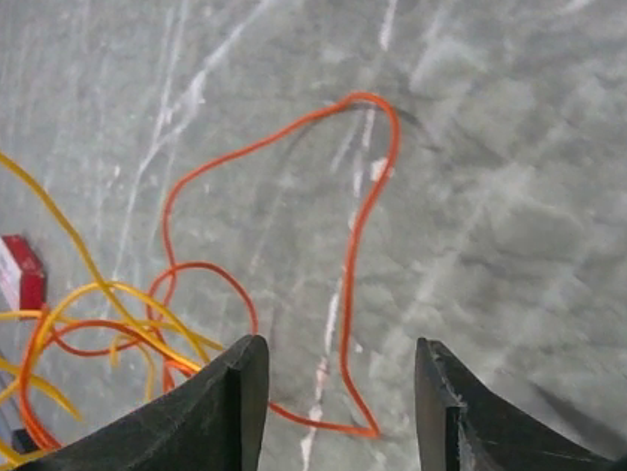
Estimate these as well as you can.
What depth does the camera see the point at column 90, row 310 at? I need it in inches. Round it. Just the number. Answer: 15
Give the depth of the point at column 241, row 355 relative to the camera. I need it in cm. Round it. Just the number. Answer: 13
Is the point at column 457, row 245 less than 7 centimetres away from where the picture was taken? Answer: no
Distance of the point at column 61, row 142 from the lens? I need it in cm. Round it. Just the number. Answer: 43
